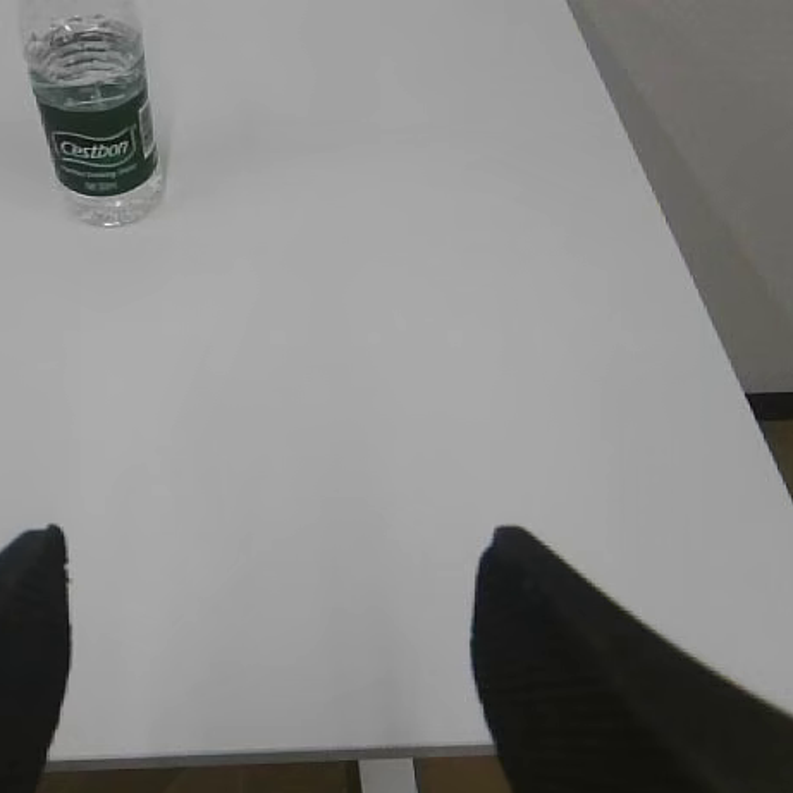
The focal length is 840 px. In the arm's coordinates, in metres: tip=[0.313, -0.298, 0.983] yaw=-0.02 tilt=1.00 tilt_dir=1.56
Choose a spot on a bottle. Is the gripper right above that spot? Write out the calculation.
Bottle: pixel (95, 117)
Spot straight below the gripper: (265, 776)
Gap right in the picture: about -0.076 m
Gap up in the picture: about 0.279 m
Picture right, in the arm's axes = (cos(yaw), sin(yaw)) = (cos(-0.02), sin(-0.02)) = (1.000, -0.020)
Picture up, in the arm's axes = (-sin(yaw), cos(yaw)) = (0.020, 1.000)
Move = gap right * picture right + gap up * picture up = -0.076 * (1.000, -0.020) + 0.279 * (0.020, 1.000) = (-0.070, 0.281) m
New position = tip + move = (0.313, -0.298) + (-0.070, 0.281) = (0.243, -0.017) m
Distance to move = sqrt((-0.070)^2 + 0.281^2) = 0.290 m
Lined up (within 0.02 m)? 0.290 >= 0.02, so no
